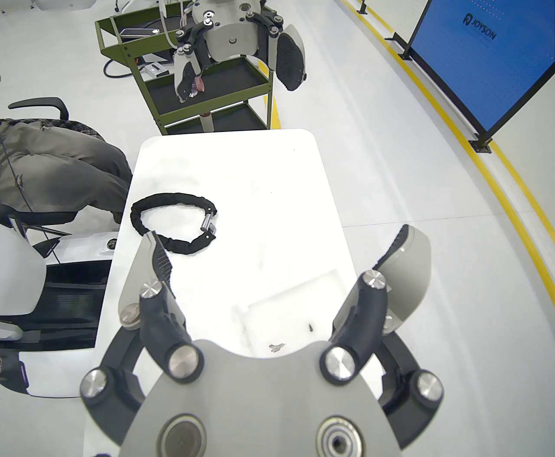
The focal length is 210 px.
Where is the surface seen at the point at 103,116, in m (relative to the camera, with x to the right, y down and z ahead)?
(-1.275, -0.784, 1.538)

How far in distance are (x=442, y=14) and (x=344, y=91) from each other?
3.303 ft

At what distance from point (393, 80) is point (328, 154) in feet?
4.052

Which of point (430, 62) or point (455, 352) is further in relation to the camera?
point (430, 62)

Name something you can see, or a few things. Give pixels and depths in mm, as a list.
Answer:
- green cart (207, 85): 1089 mm
- key (276, 347): 413 mm
- jacket (51, 172): 690 mm

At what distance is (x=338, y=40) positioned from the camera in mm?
2174

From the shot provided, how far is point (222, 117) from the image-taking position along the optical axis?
4.279 feet

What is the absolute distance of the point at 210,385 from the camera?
5.4cm

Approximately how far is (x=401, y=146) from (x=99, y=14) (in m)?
3.845

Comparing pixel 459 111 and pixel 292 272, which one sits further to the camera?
pixel 459 111

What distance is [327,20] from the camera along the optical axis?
2.395 metres

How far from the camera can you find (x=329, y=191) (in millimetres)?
594

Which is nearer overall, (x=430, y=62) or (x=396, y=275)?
(x=396, y=275)

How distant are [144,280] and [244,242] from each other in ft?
1.454

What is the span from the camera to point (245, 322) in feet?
1.426

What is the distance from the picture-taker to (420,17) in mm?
1707

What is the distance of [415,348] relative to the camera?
0.946 m

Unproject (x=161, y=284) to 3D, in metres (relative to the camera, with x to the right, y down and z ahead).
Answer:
(-0.046, 0.028, 0.087)
